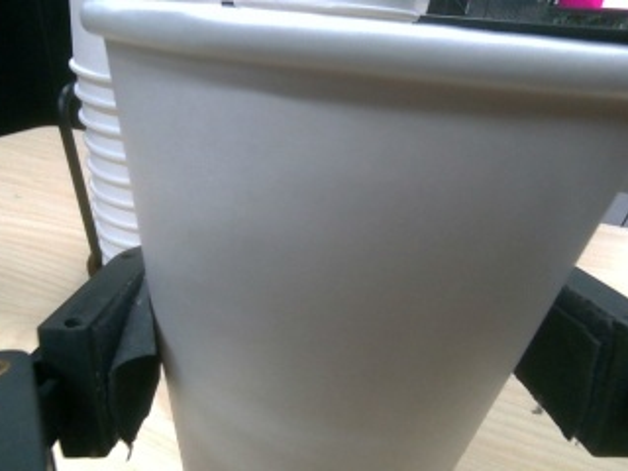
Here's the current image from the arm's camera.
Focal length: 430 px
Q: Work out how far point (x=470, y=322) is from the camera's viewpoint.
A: 5.3 cm
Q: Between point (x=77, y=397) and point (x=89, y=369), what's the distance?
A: 0.5 cm
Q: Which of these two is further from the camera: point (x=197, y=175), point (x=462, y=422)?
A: Point (x=462, y=422)
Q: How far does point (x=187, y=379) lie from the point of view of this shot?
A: 6.8 cm
